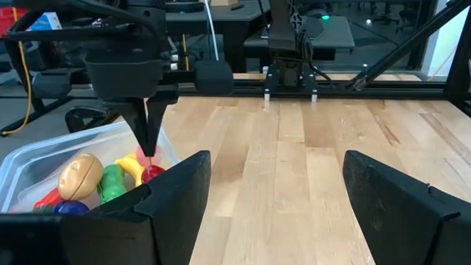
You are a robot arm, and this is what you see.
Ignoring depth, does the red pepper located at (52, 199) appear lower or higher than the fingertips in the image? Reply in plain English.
In the image, the red pepper located at (52, 199) appears lower than the fingertips.
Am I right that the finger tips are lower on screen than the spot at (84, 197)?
No.
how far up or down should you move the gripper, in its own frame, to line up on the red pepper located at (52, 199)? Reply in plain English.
Moving 12.8 cm down aligns it.
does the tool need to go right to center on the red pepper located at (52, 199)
no
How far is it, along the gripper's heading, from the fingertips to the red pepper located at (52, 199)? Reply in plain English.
14.6 cm.
